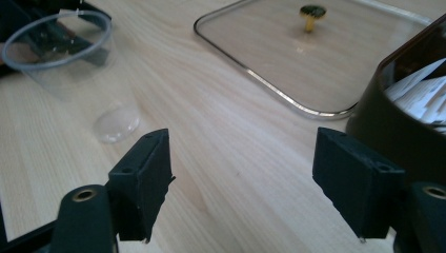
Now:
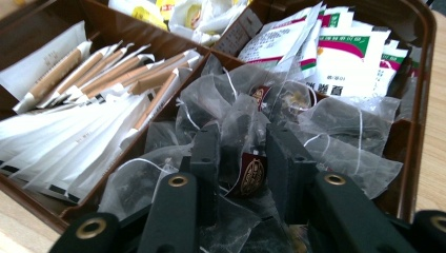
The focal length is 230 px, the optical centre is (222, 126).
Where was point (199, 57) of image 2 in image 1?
out of view
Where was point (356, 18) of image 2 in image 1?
out of view
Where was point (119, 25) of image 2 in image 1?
out of view
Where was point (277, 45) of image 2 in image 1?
out of view
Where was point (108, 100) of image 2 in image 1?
out of view
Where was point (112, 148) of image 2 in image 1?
out of view
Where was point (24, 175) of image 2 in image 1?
out of view
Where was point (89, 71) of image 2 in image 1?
out of view
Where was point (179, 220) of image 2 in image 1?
on the gripper
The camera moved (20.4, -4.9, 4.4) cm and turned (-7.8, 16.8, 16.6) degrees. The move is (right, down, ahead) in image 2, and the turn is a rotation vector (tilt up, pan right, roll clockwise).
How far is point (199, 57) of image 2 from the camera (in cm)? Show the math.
Same point in image 1: out of view, so can't triangulate
Depth ~ 14.9 cm
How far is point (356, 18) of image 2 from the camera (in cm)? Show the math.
Same point in image 1: out of view, so can't triangulate
Depth ~ 21.1 cm
